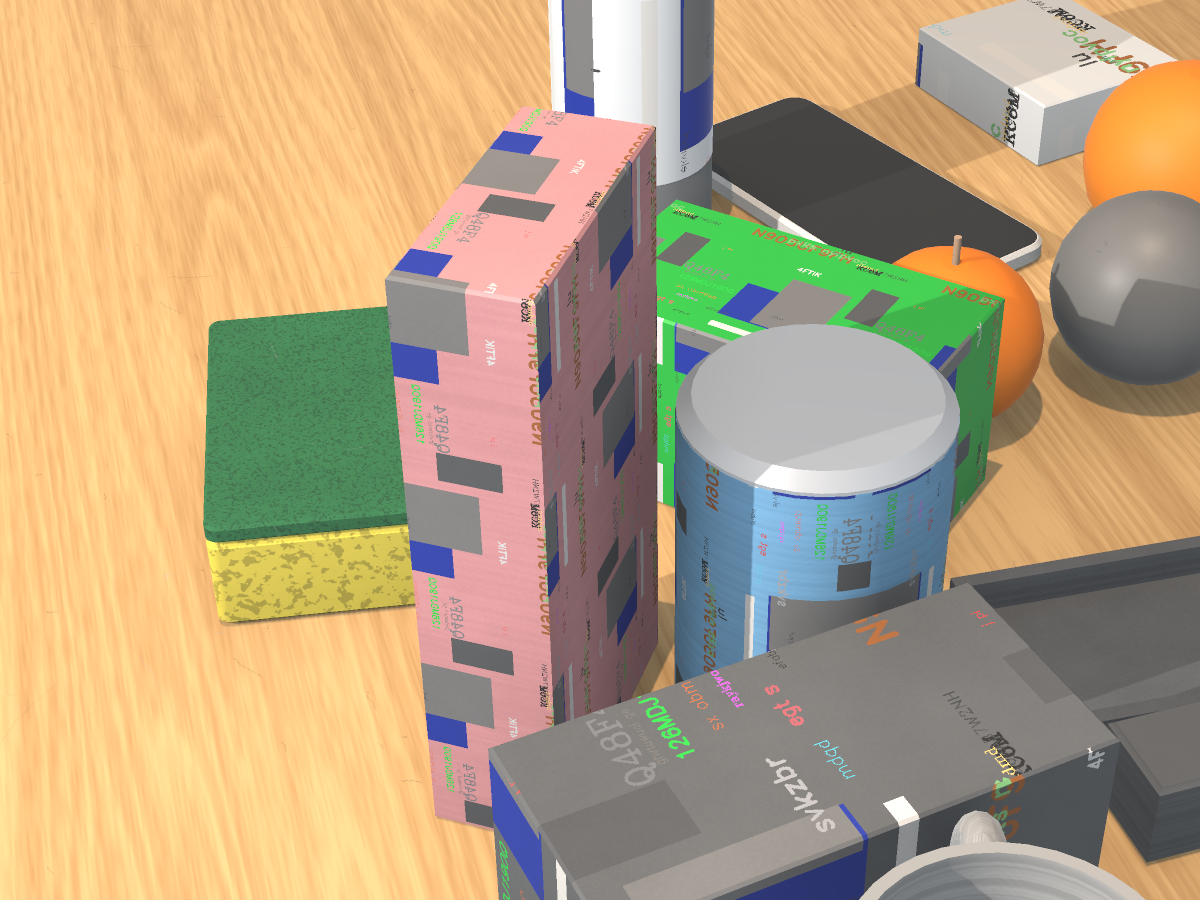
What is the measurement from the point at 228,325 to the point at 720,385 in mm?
223

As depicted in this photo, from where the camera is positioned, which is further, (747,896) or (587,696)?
(587,696)

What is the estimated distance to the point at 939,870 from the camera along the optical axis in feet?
1.442

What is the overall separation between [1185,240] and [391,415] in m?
0.267

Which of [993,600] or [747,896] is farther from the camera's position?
[993,600]

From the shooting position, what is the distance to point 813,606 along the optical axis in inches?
21.65

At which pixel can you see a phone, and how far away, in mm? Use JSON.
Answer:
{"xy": [852, 188], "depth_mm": 841}

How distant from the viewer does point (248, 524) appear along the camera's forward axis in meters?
0.631

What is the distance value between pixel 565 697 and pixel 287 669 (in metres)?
0.117

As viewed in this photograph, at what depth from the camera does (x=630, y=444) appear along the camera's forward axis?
1.869 ft

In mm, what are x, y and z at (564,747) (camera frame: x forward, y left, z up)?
(504, 8, -70)

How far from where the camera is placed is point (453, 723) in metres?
0.562

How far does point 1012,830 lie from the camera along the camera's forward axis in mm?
504

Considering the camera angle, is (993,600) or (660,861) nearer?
(660,861)

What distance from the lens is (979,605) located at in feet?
1.778

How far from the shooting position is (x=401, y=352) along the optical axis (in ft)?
1.618

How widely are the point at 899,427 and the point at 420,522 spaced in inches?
4.89

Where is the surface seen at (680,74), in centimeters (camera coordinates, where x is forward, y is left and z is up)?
(76.0, -2.9, 13.4)
